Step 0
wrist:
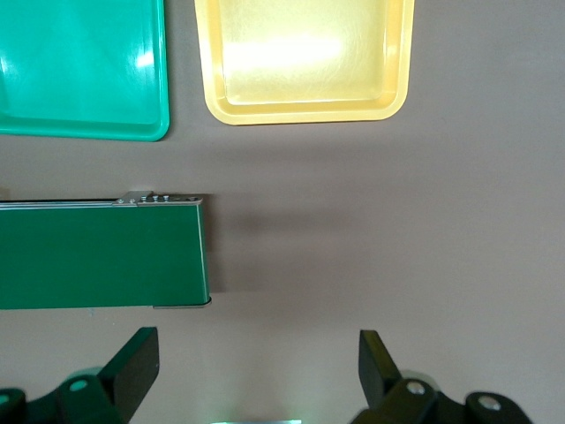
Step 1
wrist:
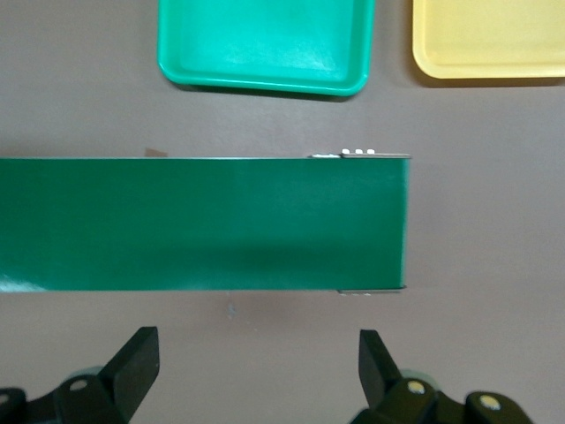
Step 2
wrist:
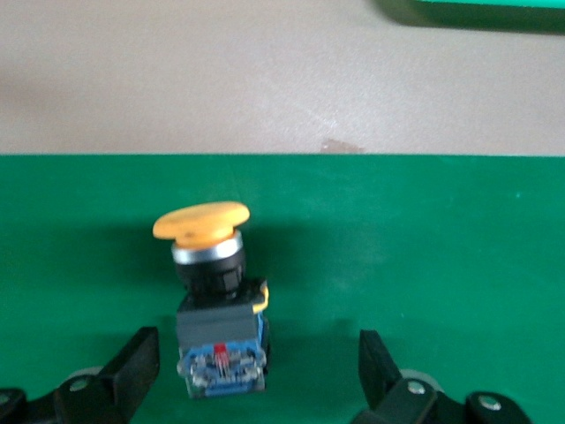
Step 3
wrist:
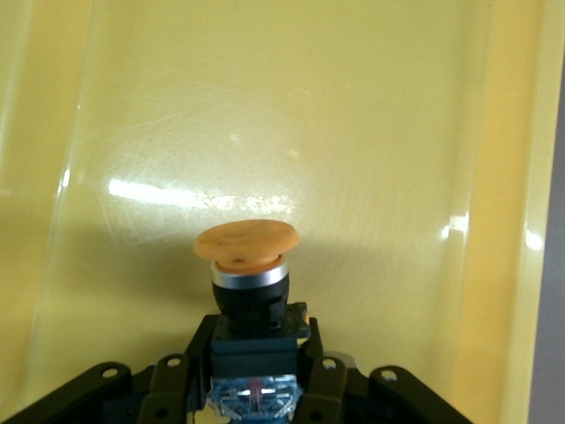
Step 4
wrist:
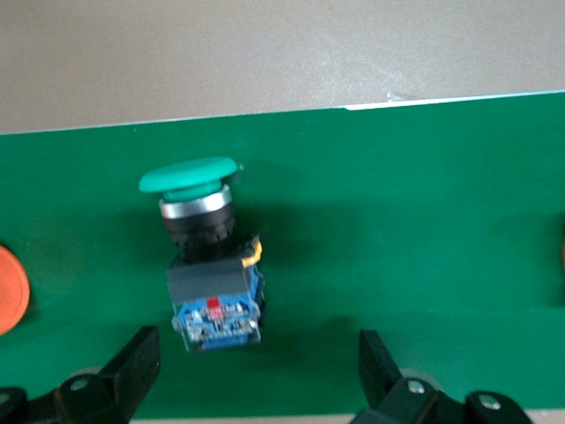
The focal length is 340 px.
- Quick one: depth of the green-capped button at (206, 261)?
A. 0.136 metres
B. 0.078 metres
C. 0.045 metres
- A.
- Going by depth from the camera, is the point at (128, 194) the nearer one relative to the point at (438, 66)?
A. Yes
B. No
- A.
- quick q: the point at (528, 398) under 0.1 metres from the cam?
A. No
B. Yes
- A.
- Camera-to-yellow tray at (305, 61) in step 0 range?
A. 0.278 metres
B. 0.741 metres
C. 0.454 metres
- C.
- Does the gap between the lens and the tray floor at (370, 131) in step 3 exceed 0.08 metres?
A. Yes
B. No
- A.
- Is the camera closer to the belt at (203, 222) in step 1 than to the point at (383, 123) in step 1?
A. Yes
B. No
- A.
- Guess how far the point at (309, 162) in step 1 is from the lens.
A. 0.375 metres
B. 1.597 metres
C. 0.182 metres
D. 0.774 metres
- A.
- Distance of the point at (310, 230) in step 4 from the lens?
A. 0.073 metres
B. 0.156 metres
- B.
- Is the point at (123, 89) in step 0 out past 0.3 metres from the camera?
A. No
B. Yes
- B.
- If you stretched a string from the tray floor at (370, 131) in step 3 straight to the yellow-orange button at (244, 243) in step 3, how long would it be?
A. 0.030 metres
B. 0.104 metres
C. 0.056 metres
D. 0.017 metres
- B.
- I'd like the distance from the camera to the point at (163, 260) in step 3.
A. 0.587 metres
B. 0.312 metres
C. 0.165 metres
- C.
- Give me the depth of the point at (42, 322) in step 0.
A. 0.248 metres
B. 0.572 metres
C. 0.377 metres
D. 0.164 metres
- B.
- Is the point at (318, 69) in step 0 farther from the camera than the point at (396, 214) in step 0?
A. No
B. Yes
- A.
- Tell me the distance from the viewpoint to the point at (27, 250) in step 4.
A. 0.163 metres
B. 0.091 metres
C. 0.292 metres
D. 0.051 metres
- A.
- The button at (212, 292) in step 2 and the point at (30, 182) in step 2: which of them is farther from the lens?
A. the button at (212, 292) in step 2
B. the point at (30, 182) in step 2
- B.
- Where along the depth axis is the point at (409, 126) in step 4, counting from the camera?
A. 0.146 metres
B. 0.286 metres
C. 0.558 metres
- A.
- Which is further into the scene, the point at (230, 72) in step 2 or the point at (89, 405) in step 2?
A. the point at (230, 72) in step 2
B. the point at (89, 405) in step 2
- A.
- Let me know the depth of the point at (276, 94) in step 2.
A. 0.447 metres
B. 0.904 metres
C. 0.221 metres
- C.
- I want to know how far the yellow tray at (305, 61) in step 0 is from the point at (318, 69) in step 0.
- 0.022 metres
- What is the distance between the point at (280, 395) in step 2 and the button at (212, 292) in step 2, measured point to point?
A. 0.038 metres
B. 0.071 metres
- B.
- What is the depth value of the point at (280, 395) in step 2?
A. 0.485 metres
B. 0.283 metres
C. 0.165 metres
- C.
